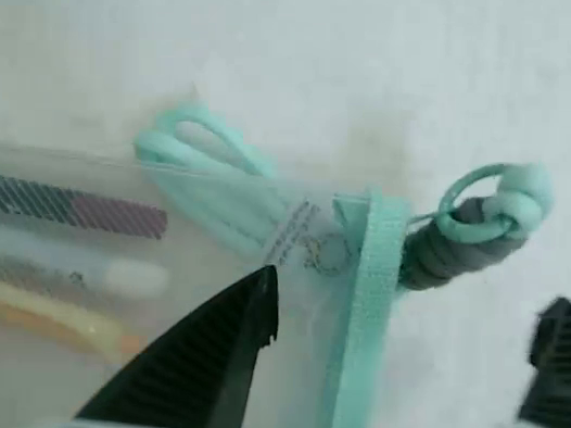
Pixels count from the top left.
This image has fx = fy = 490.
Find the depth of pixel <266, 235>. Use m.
It's 0.148 metres away.
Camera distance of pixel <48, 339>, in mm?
That's 151 millimetres.
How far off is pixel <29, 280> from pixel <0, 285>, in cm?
0.8 centimetres
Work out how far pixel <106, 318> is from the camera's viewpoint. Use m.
Roughly 0.147 metres.
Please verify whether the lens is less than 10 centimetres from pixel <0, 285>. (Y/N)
N
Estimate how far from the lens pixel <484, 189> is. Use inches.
Somewhere near 6.4 inches.
